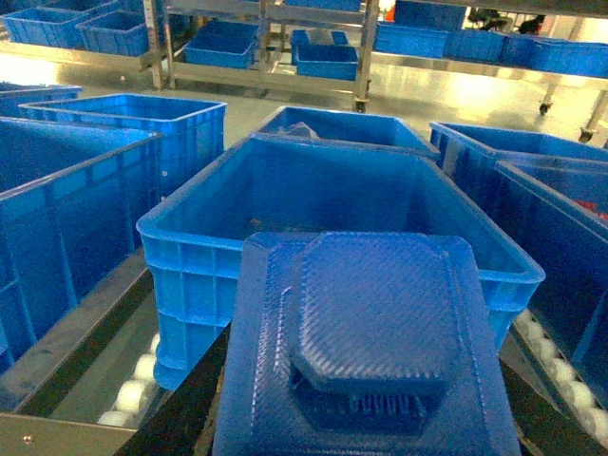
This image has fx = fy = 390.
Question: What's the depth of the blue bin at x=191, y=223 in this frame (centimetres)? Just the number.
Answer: 39.3

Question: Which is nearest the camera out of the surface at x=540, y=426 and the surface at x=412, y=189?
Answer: surface at x=540, y=426

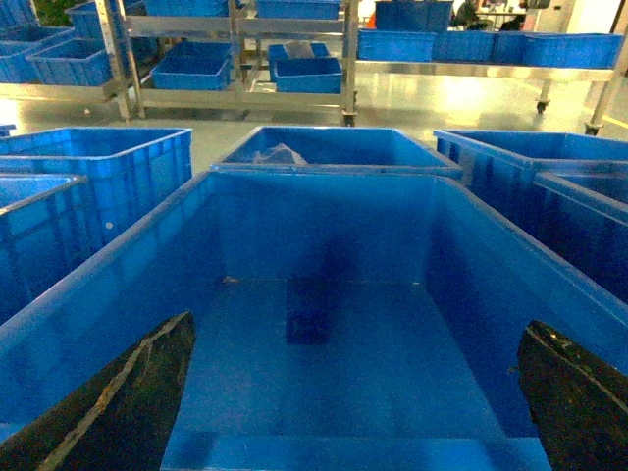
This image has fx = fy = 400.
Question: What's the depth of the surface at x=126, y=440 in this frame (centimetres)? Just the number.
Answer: 7.3

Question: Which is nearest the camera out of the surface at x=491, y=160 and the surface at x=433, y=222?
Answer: surface at x=433, y=222

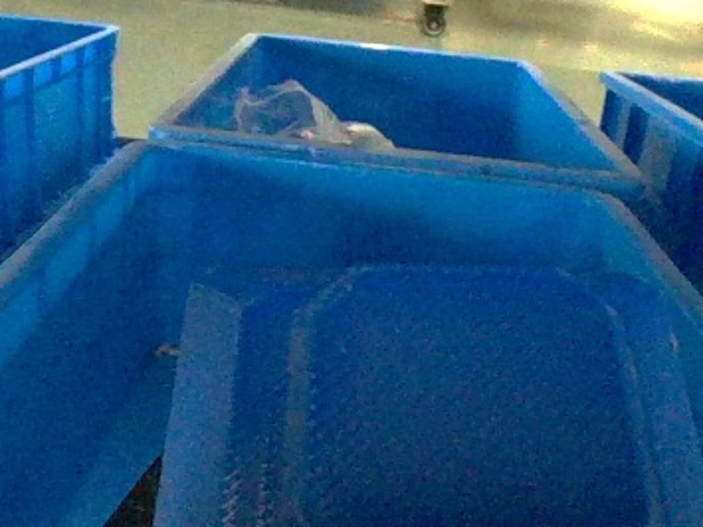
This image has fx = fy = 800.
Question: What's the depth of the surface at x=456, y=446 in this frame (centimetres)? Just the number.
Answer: 6.6

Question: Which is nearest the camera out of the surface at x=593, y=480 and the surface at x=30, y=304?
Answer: surface at x=593, y=480

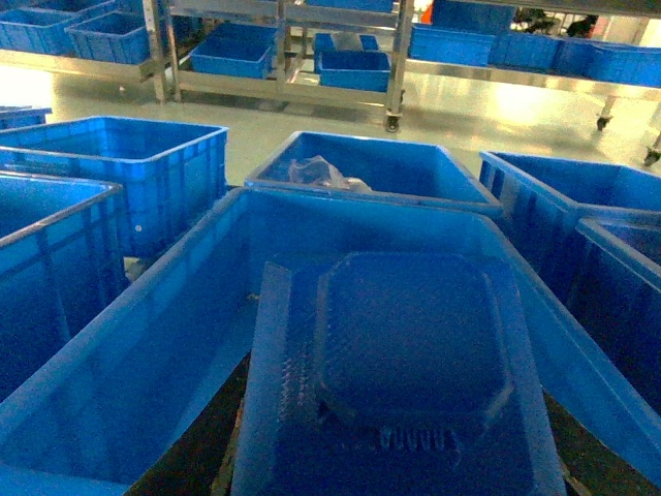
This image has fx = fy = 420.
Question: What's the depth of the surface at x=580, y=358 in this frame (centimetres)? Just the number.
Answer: 27.2

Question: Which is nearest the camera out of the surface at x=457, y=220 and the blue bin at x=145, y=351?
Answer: blue bin at x=145, y=351

